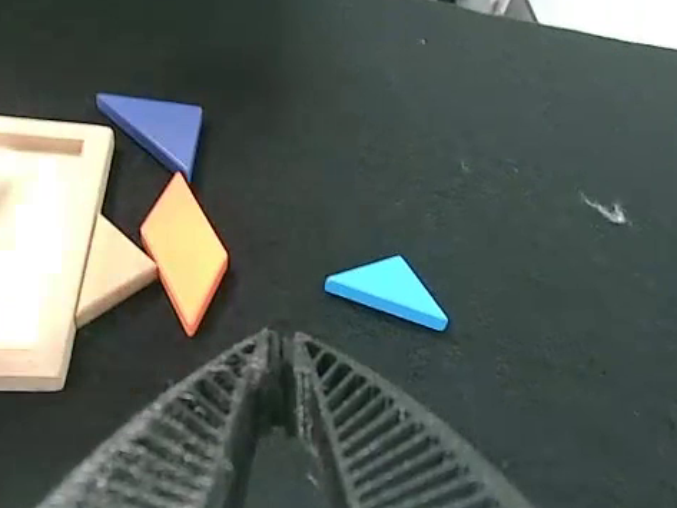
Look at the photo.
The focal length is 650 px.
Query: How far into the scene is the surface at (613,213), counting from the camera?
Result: 13.0 inches
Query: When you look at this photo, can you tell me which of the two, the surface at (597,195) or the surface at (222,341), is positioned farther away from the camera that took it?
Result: The surface at (597,195)
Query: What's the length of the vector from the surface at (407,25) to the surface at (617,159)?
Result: 6.0 inches
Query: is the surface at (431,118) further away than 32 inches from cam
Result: No
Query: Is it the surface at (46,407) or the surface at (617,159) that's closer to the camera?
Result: The surface at (46,407)
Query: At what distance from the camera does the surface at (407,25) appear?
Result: 16.3 inches
